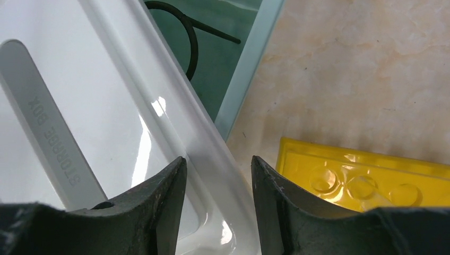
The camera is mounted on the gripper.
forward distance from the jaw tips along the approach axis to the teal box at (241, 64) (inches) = 2.0
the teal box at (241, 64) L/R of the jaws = right
